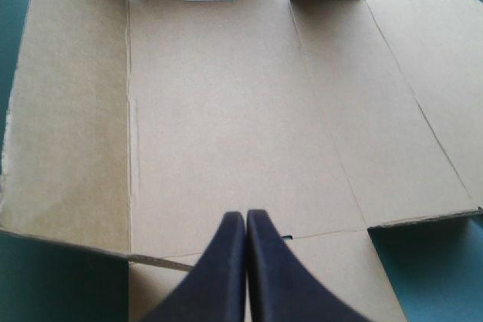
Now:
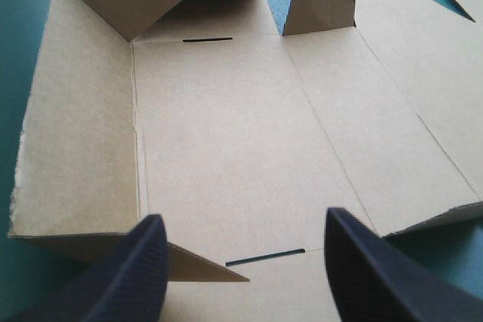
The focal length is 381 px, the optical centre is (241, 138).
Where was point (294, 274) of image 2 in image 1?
hidden
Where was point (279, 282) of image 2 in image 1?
hidden
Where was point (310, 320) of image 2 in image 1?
hidden
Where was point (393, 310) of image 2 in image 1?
on the gripper
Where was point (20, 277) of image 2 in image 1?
[14, 265]
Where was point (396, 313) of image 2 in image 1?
on the gripper
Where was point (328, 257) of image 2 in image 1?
on the gripper
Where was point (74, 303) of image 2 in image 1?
on the gripper
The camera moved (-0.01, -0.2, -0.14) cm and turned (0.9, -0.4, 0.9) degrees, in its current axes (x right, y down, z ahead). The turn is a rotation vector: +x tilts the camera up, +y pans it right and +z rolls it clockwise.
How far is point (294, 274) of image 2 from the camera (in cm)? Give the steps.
In image 1: hidden, so can't triangulate
Depth ~ 27.8 cm
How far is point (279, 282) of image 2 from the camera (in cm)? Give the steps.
In image 1: hidden, so can't triangulate
Depth ~ 27.4 cm
